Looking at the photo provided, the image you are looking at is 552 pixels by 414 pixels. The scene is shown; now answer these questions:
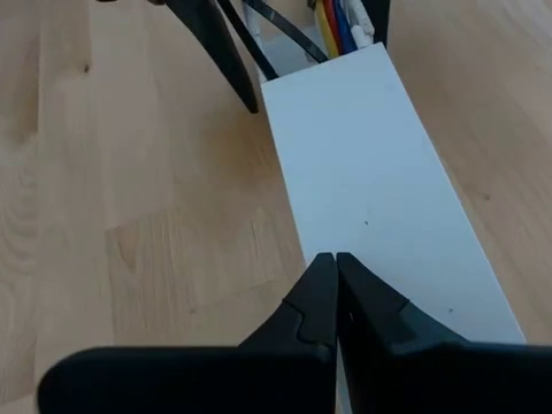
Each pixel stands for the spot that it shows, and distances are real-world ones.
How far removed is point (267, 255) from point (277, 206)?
0.02 meters

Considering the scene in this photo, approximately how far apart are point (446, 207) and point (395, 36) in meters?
0.11

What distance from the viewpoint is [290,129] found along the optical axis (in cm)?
12.2

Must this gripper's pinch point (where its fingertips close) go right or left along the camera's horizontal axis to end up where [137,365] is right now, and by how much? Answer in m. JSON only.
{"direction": "left", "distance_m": 0.029}

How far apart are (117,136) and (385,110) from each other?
0.497ft

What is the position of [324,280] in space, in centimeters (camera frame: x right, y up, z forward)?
(1.1, -1.7, 8.5)

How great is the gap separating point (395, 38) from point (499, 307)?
0.434 ft

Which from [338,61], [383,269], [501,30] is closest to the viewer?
[383,269]

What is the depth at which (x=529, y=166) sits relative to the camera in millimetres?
130

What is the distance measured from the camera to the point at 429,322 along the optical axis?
0.06m

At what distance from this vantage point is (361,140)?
0.369ft

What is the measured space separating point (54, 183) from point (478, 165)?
21.1cm

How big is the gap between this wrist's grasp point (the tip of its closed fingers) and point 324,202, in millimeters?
20

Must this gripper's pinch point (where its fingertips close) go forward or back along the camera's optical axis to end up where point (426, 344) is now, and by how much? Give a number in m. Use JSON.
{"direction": "back", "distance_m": 0.052}

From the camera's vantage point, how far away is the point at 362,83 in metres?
0.12

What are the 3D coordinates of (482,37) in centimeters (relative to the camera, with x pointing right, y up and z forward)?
(8.9, 7.3, 15.5)

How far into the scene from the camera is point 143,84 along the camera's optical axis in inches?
8.46

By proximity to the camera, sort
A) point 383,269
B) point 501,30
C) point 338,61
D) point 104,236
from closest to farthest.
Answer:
1. point 383,269
2. point 338,61
3. point 501,30
4. point 104,236

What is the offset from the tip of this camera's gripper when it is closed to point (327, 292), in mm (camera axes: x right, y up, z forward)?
(-5, 1, -31)

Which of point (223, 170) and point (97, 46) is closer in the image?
point (223, 170)

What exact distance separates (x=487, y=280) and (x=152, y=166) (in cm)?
15.7

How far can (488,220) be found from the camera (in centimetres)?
12.8

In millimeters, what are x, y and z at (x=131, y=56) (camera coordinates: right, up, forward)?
(-87, 90, 228)

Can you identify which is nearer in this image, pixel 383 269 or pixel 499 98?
pixel 383 269

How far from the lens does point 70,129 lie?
22.2 cm

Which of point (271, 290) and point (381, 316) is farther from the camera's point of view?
point (271, 290)

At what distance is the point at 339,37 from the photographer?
0.13 metres
